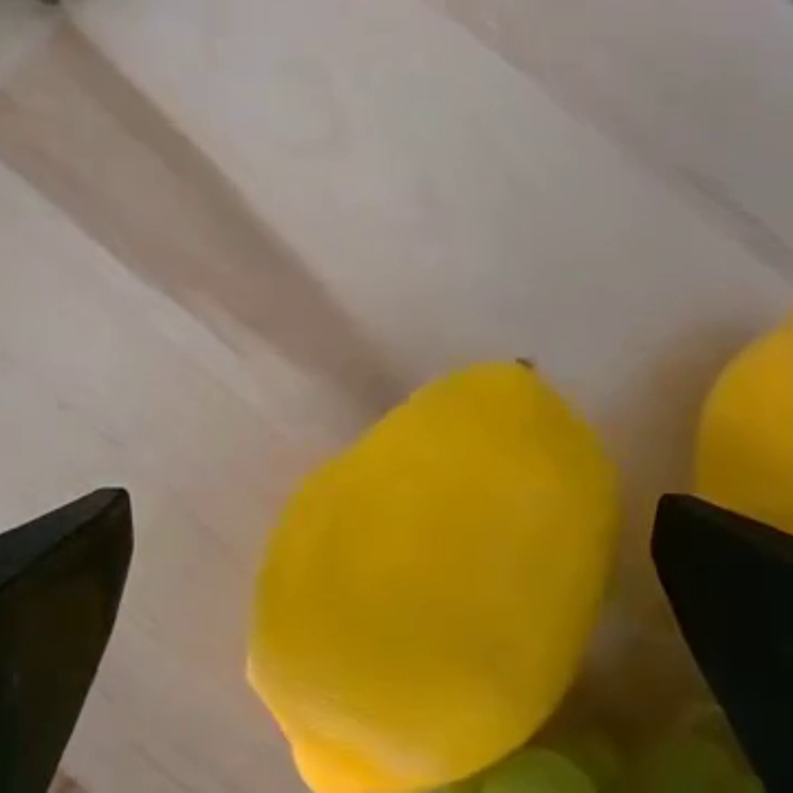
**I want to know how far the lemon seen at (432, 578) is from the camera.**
around 9.6 cm

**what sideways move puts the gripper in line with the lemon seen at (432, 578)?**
0.2 cm right

